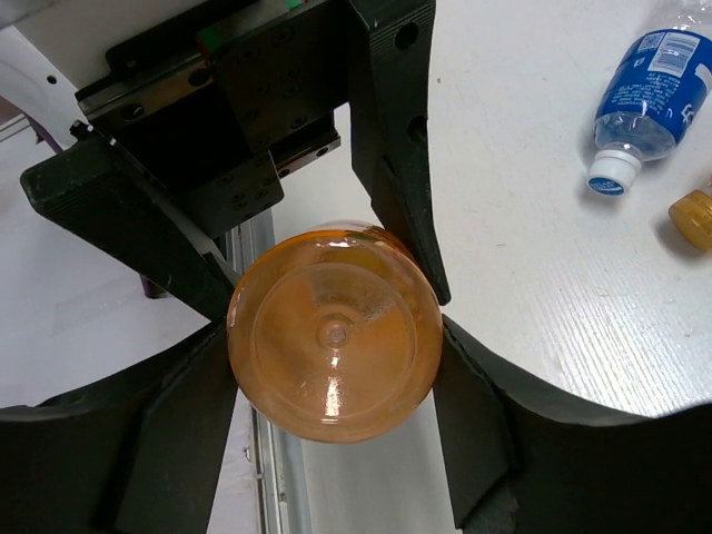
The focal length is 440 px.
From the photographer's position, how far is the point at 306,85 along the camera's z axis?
0.444ft

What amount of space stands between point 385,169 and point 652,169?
0.29 m

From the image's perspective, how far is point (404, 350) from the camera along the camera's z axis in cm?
12.6

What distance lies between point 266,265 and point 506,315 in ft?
0.84

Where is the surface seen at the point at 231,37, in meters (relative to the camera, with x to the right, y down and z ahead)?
(-0.031, -0.059, 0.109)

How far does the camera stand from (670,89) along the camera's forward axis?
292 mm

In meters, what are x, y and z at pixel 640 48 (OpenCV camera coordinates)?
(0.206, -0.163, 0.312)

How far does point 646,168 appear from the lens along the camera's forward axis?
0.34 m

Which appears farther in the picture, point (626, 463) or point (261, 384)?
point (261, 384)

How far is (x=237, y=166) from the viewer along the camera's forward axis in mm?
155

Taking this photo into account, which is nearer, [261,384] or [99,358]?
[261,384]

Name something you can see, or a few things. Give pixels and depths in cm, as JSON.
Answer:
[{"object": "blue label", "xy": [651, 78], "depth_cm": 29.7}, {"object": "orange cap", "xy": [692, 217], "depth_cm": 27.9}]

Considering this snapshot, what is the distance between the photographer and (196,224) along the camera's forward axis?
0.548 feet

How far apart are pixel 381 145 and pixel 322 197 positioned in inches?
11.93

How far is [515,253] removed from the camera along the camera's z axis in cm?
34.9

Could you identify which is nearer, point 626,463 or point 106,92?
point 626,463

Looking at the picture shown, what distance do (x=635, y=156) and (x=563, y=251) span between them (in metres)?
0.08

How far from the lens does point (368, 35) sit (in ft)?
0.37
